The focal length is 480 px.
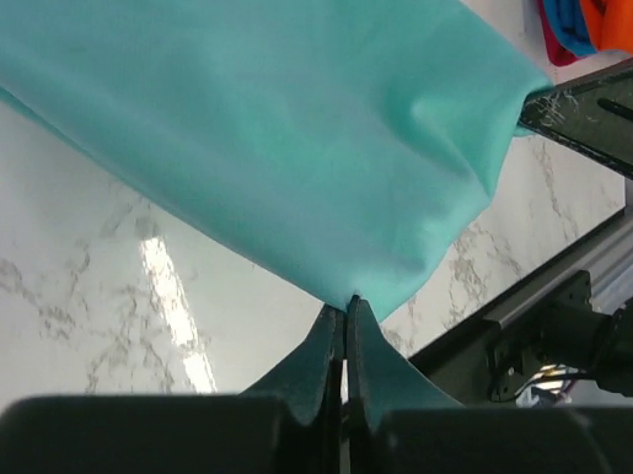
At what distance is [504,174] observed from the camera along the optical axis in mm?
443

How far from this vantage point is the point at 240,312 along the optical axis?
11.65 inches

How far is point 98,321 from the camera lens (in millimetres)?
250

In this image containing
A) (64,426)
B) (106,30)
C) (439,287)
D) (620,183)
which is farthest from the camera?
(620,183)

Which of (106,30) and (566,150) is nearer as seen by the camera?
(106,30)

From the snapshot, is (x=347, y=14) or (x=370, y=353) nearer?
(x=370, y=353)

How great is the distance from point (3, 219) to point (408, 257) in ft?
0.59

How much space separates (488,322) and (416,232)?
31.1 centimetres

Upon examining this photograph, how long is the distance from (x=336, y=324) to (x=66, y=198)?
0.18m

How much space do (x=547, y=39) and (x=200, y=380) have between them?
44.0cm

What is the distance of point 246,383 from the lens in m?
0.30

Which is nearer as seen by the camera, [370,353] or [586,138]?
[370,353]

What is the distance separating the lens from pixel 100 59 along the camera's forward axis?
20.1 cm

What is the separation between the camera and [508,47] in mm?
222

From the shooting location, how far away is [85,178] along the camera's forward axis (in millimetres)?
241

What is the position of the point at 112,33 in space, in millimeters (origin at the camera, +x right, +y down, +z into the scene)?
(-84, -85, 208)

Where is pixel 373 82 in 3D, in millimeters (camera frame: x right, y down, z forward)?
(27, -73, 228)

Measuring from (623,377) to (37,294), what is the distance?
45.5cm

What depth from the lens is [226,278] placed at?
28.9 cm

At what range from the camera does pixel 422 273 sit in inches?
6.76

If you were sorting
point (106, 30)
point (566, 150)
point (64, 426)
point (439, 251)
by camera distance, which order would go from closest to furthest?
point (64, 426) → point (439, 251) → point (106, 30) → point (566, 150)

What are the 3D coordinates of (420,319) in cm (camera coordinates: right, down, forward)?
(8.7, 6.9, 39.4)

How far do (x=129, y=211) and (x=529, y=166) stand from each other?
0.38m
